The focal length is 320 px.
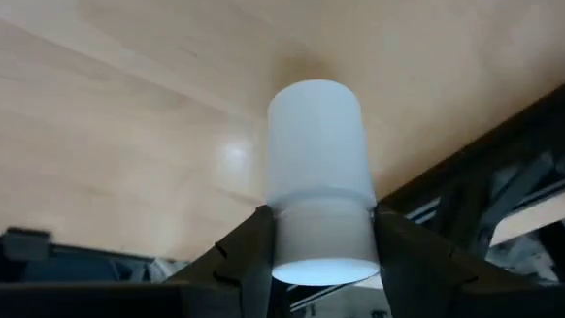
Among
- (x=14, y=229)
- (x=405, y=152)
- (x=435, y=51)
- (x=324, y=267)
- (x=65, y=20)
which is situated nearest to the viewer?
(x=324, y=267)

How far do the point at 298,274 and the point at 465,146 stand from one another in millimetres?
144

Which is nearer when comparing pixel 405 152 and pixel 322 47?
pixel 322 47

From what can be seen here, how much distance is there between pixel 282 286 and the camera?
319 millimetres

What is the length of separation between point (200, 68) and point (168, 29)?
0.019 m

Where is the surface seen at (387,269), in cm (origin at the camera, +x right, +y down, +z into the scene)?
(3.0, 3.1, 8.7)

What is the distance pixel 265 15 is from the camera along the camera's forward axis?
11.4 cm

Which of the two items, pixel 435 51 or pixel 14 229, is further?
pixel 14 229

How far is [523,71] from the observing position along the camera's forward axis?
14.3 centimetres

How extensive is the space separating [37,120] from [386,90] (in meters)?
0.160

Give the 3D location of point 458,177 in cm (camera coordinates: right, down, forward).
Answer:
(10.4, 1.1, 18.1)

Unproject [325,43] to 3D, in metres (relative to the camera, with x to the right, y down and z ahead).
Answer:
(0.017, -0.046, 0.125)

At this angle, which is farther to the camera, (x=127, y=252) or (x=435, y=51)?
(x=127, y=252)

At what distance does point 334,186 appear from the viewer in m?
0.095

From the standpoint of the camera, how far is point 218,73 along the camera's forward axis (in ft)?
0.432

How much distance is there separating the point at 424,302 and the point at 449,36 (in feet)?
0.351

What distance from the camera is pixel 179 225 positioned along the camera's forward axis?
9.29 inches

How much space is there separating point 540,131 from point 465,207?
0.174 feet

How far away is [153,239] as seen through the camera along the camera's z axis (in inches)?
9.93

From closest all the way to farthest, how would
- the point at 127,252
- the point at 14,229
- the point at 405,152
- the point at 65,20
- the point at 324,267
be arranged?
1. the point at 324,267
2. the point at 65,20
3. the point at 405,152
4. the point at 14,229
5. the point at 127,252

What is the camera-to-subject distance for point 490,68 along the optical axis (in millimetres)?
140

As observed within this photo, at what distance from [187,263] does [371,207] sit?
244 mm

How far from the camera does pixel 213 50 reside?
12.3cm
